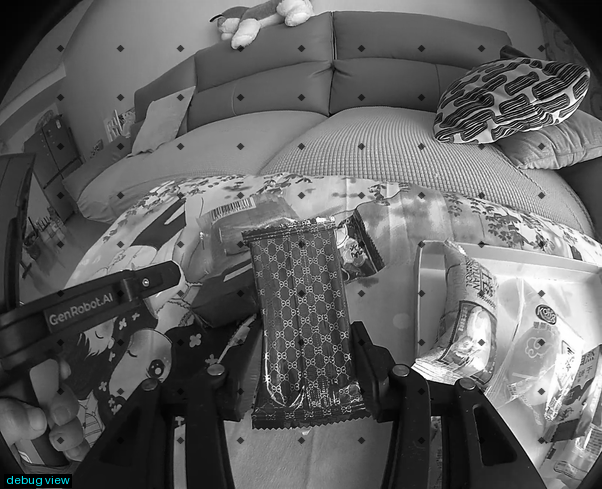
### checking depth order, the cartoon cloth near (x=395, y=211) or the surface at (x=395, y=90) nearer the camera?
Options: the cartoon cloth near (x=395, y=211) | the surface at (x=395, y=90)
the cartoon cloth near (x=395, y=211)

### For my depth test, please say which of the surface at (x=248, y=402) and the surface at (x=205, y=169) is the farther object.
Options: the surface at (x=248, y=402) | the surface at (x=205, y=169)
the surface at (x=205, y=169)

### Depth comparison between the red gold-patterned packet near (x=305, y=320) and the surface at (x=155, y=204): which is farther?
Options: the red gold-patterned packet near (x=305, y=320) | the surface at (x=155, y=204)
the surface at (x=155, y=204)

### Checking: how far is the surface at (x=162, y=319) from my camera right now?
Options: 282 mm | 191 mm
191 mm

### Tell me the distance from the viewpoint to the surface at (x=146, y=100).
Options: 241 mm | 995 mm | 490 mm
995 mm

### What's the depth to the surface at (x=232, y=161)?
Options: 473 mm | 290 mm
473 mm

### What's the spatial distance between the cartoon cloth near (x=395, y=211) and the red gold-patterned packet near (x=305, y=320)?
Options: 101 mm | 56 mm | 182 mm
182 mm

